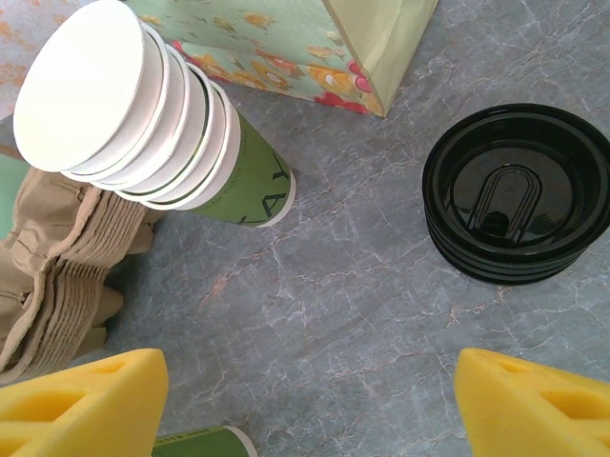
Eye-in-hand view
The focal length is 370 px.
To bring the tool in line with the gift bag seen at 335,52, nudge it right.
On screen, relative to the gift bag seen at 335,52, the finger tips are lower.
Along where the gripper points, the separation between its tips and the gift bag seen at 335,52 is 18.3 cm.
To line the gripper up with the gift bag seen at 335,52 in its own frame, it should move 1.6 cm right and 6.8 cm up.
